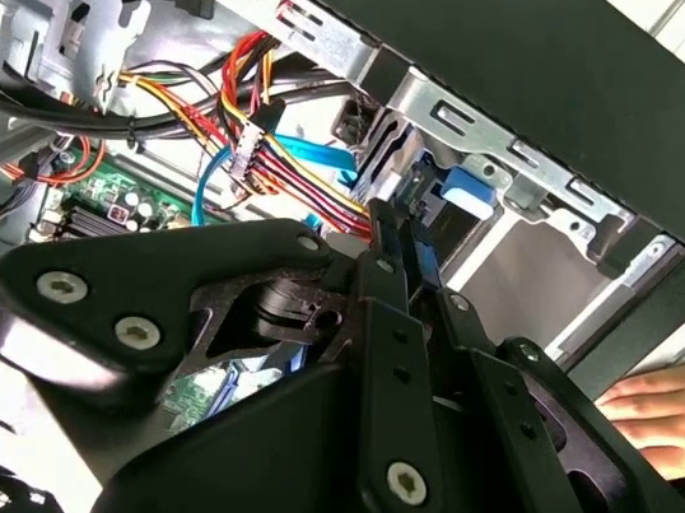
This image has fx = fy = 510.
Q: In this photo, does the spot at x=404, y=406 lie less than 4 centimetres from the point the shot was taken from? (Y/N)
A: N
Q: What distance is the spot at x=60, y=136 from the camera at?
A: The range from the camera to the spot at x=60, y=136 is 28.2 centimetres.
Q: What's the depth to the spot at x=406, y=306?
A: The estimated depth of the spot at x=406, y=306 from the camera is 11.0 centimetres.
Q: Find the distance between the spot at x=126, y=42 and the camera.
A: Looking through the camera, the spot at x=126, y=42 is about 23.3 centimetres away.
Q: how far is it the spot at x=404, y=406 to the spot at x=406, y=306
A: From the spot at x=404, y=406 to the spot at x=406, y=306 it is 3.6 centimetres.
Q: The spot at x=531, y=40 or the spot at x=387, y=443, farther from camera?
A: For the spot at x=531, y=40 versus the spot at x=387, y=443, the deeper object is the spot at x=531, y=40.
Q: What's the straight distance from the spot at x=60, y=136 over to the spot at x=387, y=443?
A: The Euclidean distance from the spot at x=60, y=136 to the spot at x=387, y=443 measures 28.4 centimetres.
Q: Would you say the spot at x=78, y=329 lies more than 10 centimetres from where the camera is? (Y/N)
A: N
